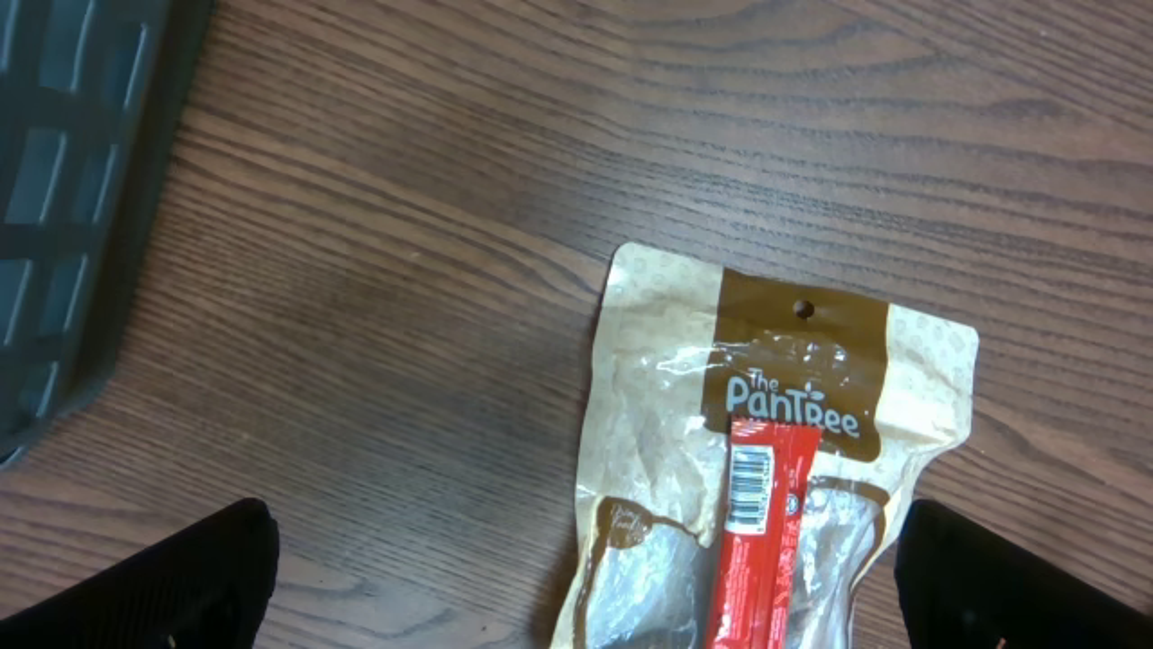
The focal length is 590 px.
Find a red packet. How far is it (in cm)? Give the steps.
Location: (770, 447)
Edge pixels: (724, 532), (798, 541)
Apparent size = sqrt((798 - 724)^2 + (541 - 532)^2) = 75 px
Actual size: about 2.8 cm
Distance from the camera = focal length * actual size / apparent size = 590 * 2.8 / 75 = 22.0 cm
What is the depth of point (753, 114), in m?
0.227
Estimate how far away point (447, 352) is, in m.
0.236
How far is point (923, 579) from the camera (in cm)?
8.1
